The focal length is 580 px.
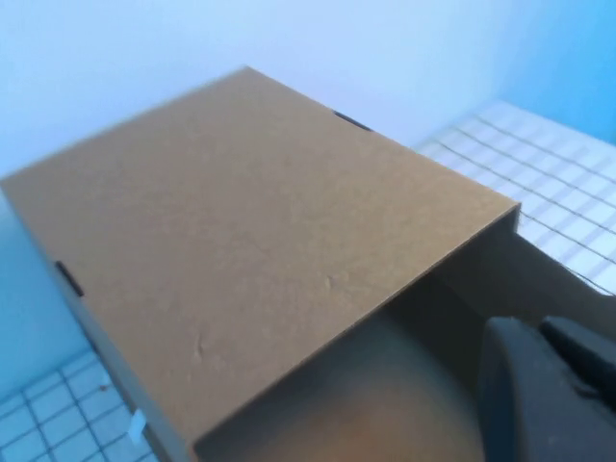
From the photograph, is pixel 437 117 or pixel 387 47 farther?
pixel 437 117

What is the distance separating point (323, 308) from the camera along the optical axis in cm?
34.0

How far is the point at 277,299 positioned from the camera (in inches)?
13.74

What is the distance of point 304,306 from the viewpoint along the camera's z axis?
1.126 ft

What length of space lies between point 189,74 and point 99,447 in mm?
378

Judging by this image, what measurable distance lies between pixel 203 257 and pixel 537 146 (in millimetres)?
610

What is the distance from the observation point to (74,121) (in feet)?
1.737

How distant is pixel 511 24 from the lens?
80.4 cm

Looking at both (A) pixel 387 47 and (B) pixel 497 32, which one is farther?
(B) pixel 497 32

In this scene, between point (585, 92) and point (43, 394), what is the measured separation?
0.957 metres

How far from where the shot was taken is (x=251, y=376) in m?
0.312

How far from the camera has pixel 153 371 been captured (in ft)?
1.053

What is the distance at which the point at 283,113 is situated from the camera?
51.5 cm

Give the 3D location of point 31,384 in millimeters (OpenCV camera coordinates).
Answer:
(-298, 162, 648)

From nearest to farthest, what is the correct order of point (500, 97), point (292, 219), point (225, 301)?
point (225, 301)
point (292, 219)
point (500, 97)

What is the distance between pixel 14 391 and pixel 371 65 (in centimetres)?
54.6

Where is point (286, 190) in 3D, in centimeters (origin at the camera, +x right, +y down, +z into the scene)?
(-1.2, -3.6, 43.0)

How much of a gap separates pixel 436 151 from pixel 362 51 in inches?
8.78

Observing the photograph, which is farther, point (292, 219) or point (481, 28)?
point (481, 28)

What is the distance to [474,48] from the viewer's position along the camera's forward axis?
0.789m

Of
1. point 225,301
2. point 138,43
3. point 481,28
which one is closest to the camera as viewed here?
point 225,301

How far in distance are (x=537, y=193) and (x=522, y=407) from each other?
73.1 cm

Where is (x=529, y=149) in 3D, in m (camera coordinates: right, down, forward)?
(0.320, -0.124, 0.824)
